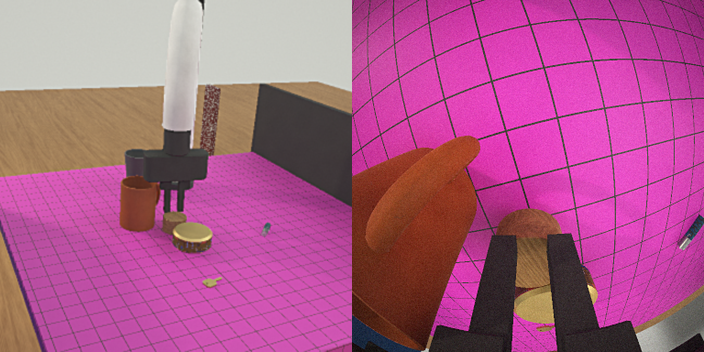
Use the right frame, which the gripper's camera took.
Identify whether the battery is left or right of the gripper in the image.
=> Right
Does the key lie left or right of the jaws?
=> Right
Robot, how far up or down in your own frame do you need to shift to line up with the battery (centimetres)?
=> Down 4.7 cm
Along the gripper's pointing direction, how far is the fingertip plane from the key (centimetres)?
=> 3.0 cm
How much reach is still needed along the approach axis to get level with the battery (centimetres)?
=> 3.2 cm
